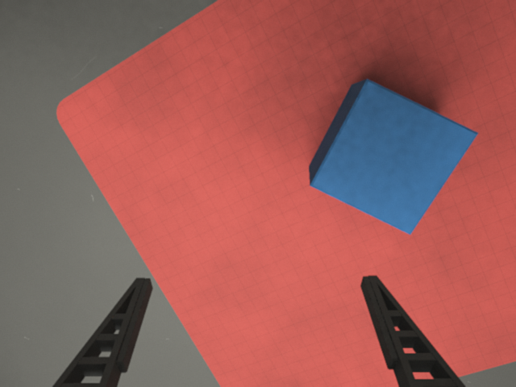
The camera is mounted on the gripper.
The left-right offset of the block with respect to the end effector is 60 millimeters to the right.
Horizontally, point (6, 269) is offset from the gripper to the left.
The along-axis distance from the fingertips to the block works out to 68 millimeters.
